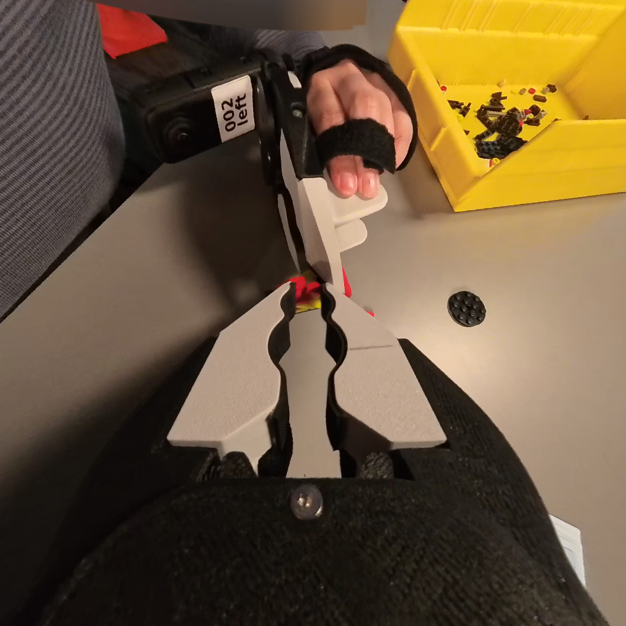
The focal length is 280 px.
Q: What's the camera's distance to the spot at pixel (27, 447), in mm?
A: That's 160 mm.
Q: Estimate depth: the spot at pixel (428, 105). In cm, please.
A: Its depth is about 25.9 cm.
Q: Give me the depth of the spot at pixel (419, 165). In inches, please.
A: The depth is 11.6 in.
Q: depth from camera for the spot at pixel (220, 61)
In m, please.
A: It's roughly 0.185 m from the lens.
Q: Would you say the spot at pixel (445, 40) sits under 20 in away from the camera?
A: Yes
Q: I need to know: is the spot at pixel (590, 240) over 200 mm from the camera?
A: Yes
